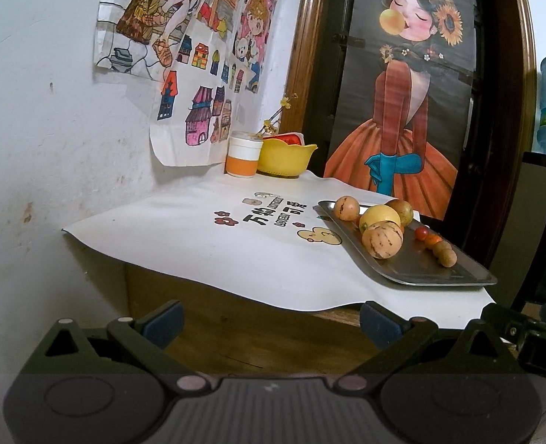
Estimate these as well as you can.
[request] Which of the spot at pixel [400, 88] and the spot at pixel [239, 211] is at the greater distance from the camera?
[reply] The spot at pixel [400, 88].
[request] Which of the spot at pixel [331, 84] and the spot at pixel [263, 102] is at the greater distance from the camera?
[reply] The spot at pixel [331, 84].
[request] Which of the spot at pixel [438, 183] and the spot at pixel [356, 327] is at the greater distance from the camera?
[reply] The spot at pixel [438, 183].
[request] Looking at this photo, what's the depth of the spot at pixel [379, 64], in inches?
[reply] 37.8 inches.
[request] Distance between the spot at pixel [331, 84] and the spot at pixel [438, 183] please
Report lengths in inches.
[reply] 24.9 inches.
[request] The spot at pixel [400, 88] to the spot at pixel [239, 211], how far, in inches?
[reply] 38.8 inches.
